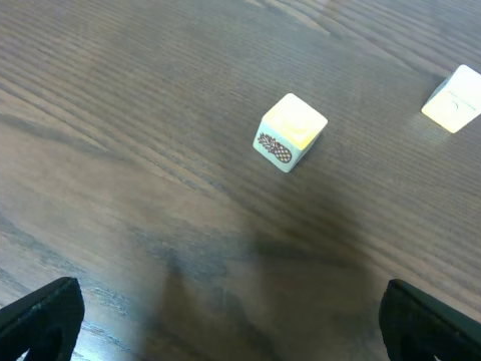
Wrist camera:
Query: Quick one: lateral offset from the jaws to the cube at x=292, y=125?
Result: Right by 3.6 cm
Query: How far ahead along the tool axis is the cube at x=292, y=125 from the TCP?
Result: 10.8 cm
